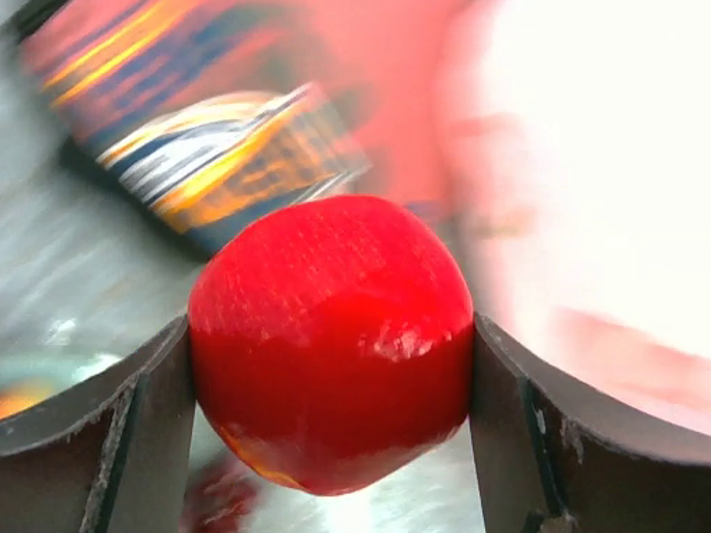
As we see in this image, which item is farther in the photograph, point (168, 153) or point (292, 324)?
point (168, 153)

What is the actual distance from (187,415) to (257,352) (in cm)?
2.2

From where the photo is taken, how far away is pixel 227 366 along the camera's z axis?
4.71 inches

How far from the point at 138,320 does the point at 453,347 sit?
271 millimetres

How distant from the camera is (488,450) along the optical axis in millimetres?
118

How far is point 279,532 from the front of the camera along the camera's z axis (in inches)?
14.35

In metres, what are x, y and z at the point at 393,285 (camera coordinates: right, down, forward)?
(0.008, 0.004, 0.119)

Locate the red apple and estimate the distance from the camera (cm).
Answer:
(331,344), 11.5 cm

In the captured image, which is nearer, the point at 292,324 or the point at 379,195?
the point at 292,324

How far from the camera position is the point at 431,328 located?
120 mm

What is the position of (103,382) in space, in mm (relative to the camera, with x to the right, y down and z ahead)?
(-45, 20, 96)

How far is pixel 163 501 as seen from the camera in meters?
0.102

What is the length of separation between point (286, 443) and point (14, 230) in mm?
284

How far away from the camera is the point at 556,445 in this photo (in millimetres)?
81

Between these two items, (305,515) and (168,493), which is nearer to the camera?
(168,493)

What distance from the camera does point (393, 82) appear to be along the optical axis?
0.364m

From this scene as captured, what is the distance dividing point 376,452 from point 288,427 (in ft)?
0.067

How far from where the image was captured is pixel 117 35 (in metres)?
0.289
